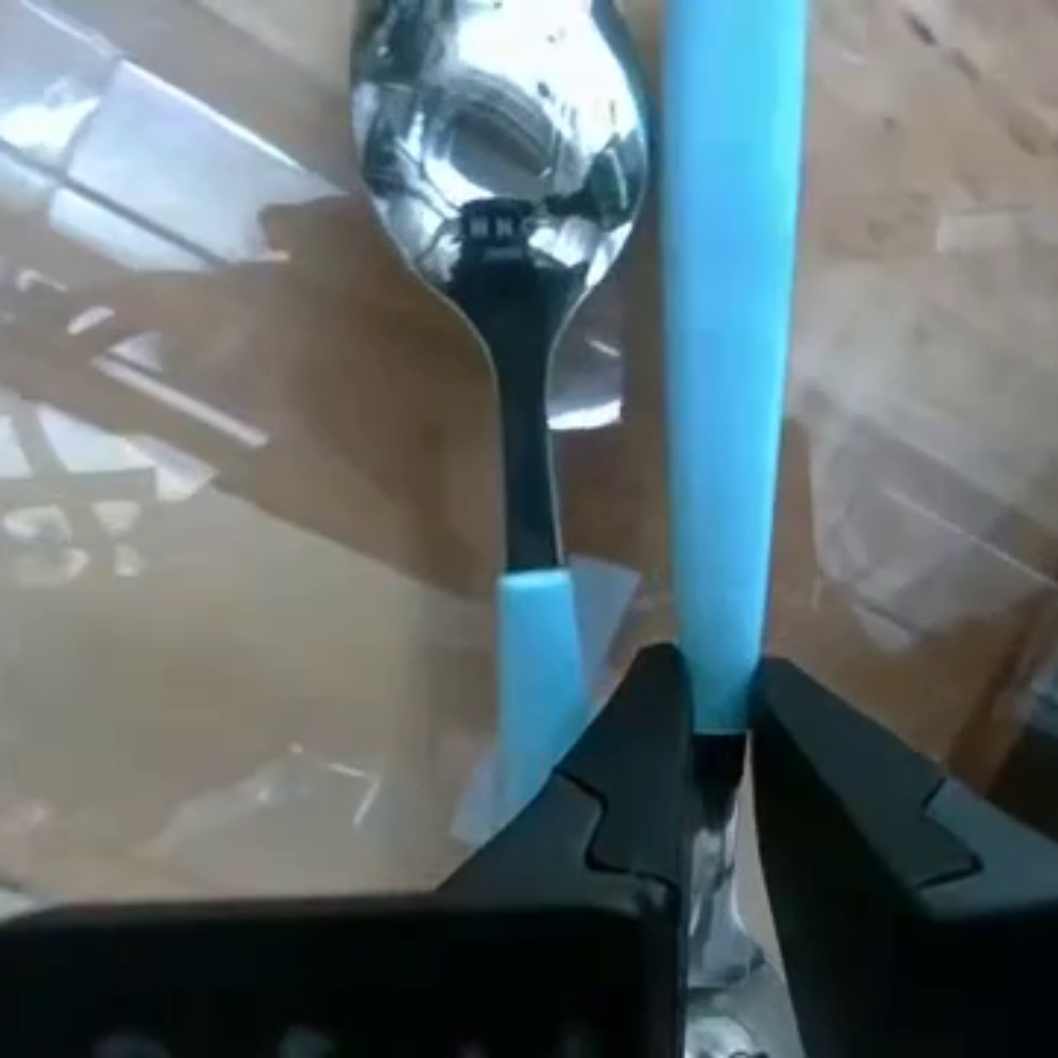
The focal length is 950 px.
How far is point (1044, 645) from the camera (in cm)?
14.0
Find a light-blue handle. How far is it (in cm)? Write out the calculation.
Position in the image: (733, 395)
Endpoints: (668, 362), (786, 367)
Apparent span = sqrt((786 - 668)^2 + (367 - 362)^2) = 118 px
Physical span ≈ 1.1 cm
Distance from the camera = focal length * physical span / apparent span = 950 * 1.1 / 118 = 8.9 cm
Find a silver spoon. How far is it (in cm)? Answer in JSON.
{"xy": [498, 86], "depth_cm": 9.2}
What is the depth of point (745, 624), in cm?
9.5
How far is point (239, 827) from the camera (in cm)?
11.5
